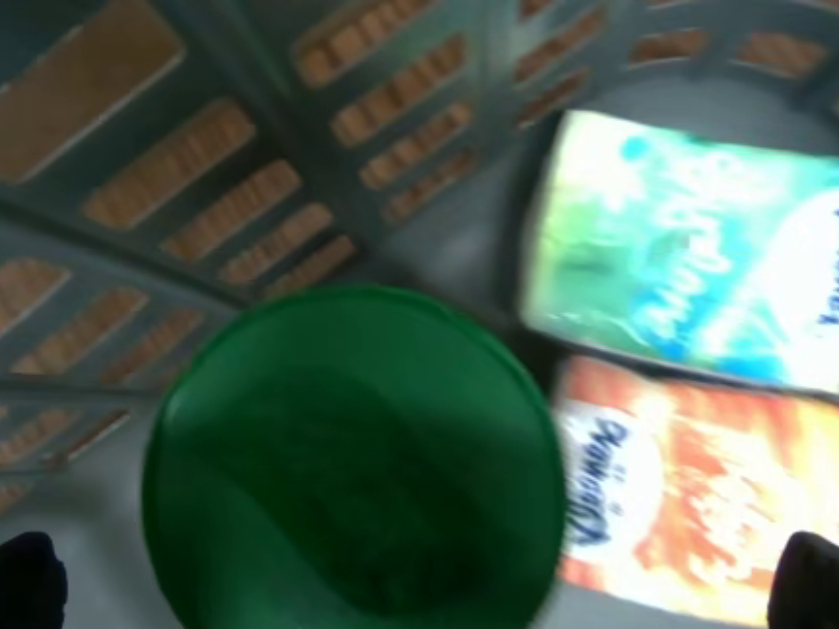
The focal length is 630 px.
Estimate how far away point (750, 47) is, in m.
0.14
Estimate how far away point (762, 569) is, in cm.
14.3
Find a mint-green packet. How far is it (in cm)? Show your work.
Pixel: (709, 243)
Edge pixels: (691, 368), (729, 144)
Apparent size = √((729 - 691)² + (368 - 144)²) = 227 px
Real size ≈ 5.1 cm
Distance from the camera = focal length × real size / apparent size = 630 × 5.1 / 227 = 14.2 cm
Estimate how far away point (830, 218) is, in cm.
13.7
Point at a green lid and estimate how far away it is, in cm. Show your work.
Pixel: (354, 478)
Edge pixels: (142, 493), (564, 493)
Apparent size = 564 - 142 = 422 px
Real size ≈ 6.3 cm
Distance from the camera = focal length × real size / apparent size = 630 × 6.3 / 422 = 9.4 cm
